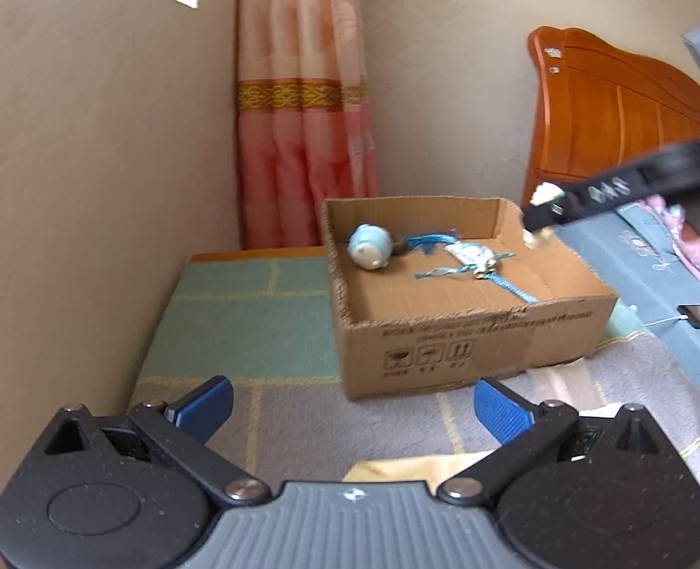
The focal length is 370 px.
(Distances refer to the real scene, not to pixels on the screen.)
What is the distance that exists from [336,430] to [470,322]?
0.12 metres

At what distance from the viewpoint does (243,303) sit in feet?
1.25

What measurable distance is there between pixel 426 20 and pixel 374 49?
20.7cm

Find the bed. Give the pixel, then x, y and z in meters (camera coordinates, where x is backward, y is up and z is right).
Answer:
[258, 335], at (-0.339, -0.048, -0.086)

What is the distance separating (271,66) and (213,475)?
80.4cm

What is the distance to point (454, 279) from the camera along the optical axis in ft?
1.30

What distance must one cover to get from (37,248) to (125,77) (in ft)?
0.63

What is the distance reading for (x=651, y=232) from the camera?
31.90 inches

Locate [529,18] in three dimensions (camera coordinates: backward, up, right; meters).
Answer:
(-0.939, 0.940, 0.624)

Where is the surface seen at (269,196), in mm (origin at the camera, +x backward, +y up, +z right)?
(-803, 197, -180)

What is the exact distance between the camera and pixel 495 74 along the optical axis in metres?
1.06

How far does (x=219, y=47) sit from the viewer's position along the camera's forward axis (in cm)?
55.3

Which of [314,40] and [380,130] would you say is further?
[380,130]

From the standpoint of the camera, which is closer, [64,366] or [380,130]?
[64,366]

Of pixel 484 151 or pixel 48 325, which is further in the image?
pixel 484 151

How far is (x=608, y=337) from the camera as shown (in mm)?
332

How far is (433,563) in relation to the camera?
0.04m

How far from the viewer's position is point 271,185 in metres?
0.80
